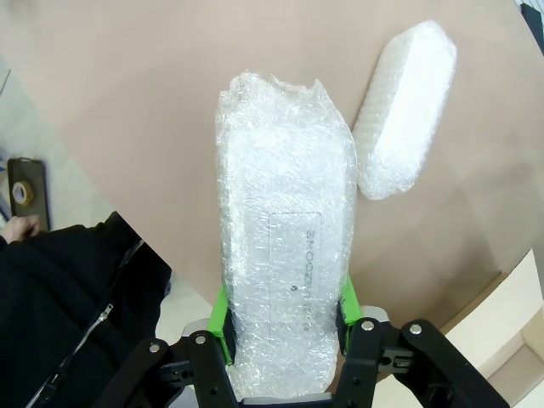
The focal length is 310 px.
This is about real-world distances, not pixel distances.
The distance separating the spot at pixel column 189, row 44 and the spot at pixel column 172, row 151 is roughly 11.7 centimetres.
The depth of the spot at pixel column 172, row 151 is 31.5 centimetres.
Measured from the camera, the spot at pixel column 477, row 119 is 31.0 centimetres away.
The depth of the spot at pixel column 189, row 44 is 28.3 centimetres.
